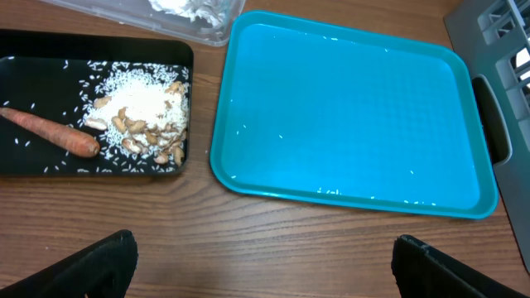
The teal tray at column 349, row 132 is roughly 41.3 centimeters across.
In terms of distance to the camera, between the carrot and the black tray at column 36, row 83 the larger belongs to the black tray.
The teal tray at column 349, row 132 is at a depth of 39.6 centimeters.
